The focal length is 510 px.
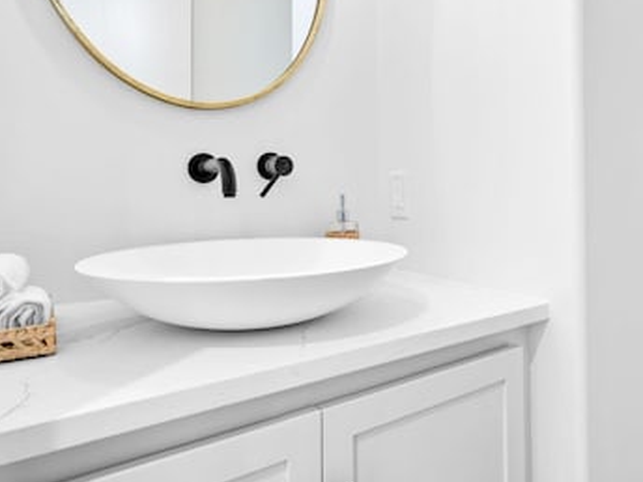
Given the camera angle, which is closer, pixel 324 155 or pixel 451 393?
pixel 451 393

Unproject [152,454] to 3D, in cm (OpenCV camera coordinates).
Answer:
(-17, 23, 62)

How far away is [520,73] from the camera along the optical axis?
2.98 ft

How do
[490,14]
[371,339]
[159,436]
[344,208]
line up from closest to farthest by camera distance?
[159,436] → [371,339] → [490,14] → [344,208]

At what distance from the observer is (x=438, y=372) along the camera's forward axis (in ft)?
2.57

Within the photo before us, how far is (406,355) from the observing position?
74 centimetres

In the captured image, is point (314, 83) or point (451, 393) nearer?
point (451, 393)

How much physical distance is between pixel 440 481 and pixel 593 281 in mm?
421

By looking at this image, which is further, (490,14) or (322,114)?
(322,114)

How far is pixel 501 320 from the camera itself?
83cm

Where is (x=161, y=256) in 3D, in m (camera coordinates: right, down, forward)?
(-0.27, 0.02, 0.96)

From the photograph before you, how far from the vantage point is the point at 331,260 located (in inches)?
40.9

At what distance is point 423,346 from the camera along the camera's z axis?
0.75 metres

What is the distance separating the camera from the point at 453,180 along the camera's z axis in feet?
3.57

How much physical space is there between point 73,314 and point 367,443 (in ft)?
1.79

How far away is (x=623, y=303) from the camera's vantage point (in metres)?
0.92

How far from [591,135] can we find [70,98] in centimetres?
94

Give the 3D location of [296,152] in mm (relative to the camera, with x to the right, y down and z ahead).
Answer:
(-51, -214, 1230)

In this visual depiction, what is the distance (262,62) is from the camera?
117 cm

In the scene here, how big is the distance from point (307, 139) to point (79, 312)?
1.93 feet

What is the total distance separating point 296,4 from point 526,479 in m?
1.12

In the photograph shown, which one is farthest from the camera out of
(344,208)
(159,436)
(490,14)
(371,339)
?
(344,208)

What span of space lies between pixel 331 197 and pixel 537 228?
538 millimetres
